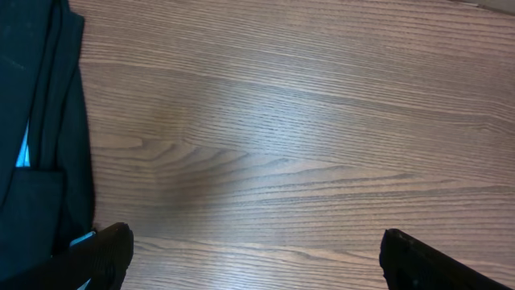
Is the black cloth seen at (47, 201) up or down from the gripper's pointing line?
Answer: down
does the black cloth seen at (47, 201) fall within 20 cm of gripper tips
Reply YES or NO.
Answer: NO
